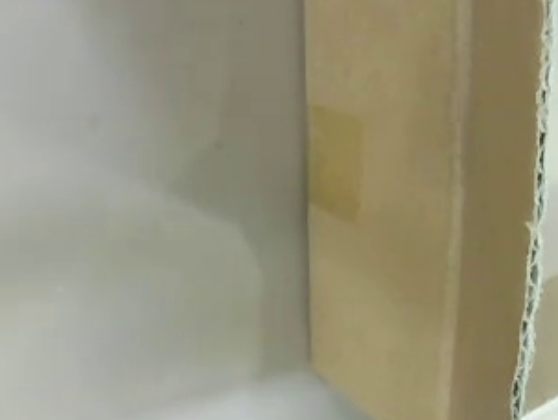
Checking: how far is the point at (326, 81) from the point at (306, 306)? Report lengths in centimetres.
Answer: 11.7
The point at (63, 61) is how far from the camera? Report lengths in centimetres.
Answer: 24.7
Estimate depth: the point at (61, 89). Report lengths in centimetres.
Answer: 25.0
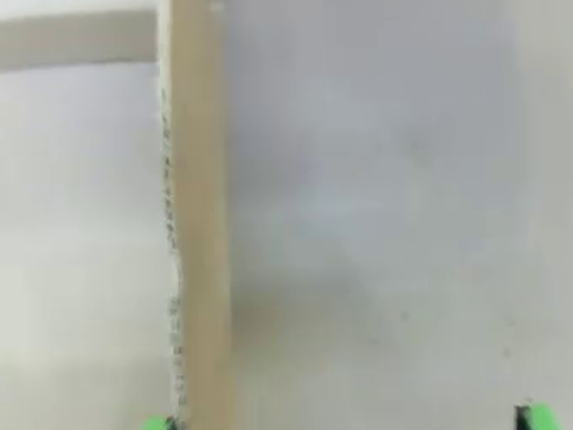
Checking: how far is the point at (534, 359) from the point at (28, 196)? Report lengths in centimetres.
Answer: 34.6
The point at (235, 21) is how far from the camera? Report lengths in centimetres.
Answer: 36.2
Estimate depth: the point at (369, 403). Report lengths in centimetres.
Answer: 37.7
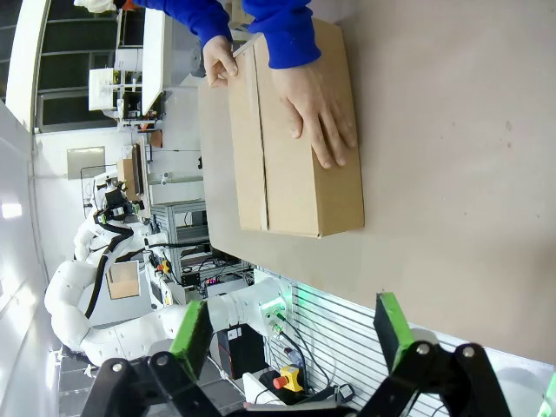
Checking: how far is the point at (372, 188) from the point at (413, 151)? Report lengths in centimetres.
Answer: 9.4
The point at (18, 233) is how far from the camera? Report lengths in centimetres.
Answer: 320.8
Estimate depth: the point at (229, 276). Report lengths in centimetres.
Answer: 261.8
